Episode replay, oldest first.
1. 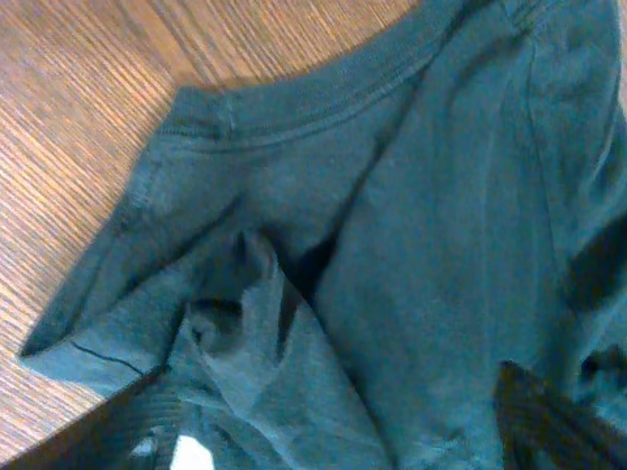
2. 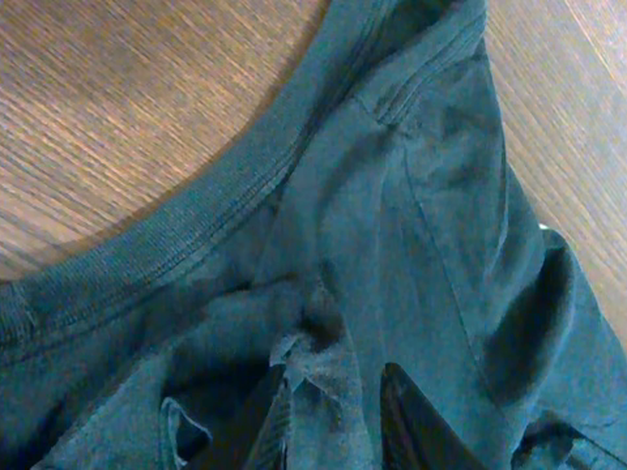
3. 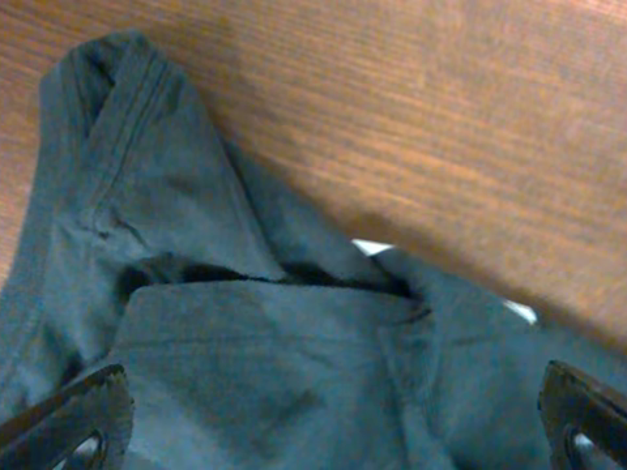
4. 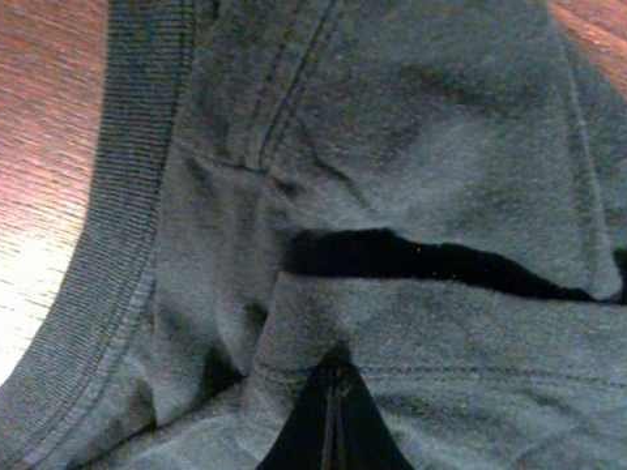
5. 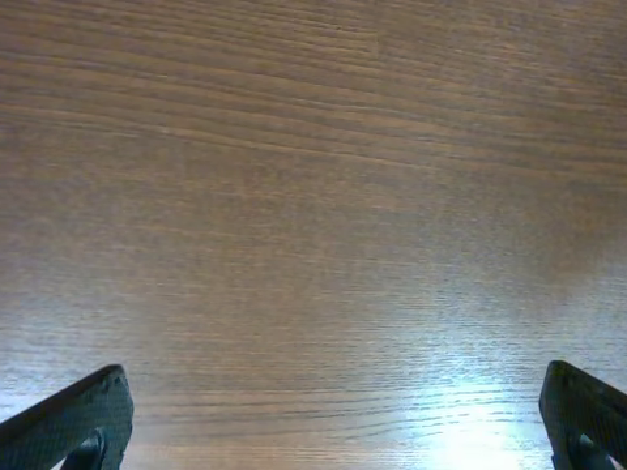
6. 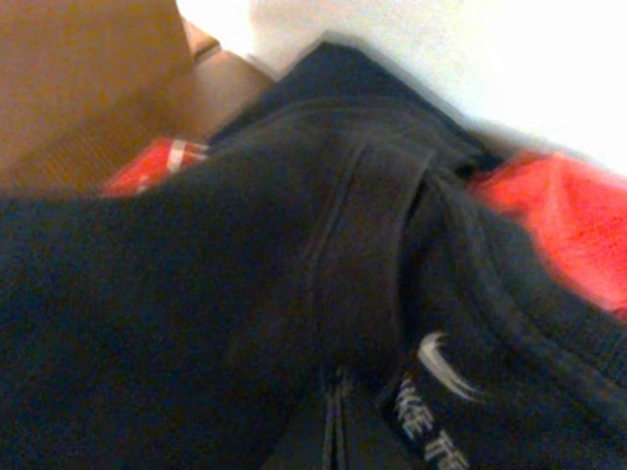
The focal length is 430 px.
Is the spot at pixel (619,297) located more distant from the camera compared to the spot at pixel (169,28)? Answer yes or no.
No
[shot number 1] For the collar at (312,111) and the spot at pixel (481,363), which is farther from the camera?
spot at pixel (481,363)
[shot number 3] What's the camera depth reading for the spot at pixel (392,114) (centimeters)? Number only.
18.7
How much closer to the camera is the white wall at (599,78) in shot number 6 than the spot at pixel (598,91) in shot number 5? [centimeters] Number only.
7.7
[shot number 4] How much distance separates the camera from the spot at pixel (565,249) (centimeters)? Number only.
9.9
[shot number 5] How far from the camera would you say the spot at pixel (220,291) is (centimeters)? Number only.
23.1
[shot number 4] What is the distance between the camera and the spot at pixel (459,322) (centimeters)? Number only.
10.4
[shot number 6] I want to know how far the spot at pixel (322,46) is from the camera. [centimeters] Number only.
21.1
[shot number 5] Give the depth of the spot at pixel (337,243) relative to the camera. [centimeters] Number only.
22.8
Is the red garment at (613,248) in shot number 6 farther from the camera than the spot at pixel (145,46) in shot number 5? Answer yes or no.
No
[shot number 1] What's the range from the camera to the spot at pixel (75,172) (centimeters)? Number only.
16.5
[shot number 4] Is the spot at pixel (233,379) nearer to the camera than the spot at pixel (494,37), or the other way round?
spot at pixel (494,37)
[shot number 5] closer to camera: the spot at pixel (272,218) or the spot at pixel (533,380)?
spot at pixel (272,218)
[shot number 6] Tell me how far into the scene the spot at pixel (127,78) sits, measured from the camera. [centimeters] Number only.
25.8
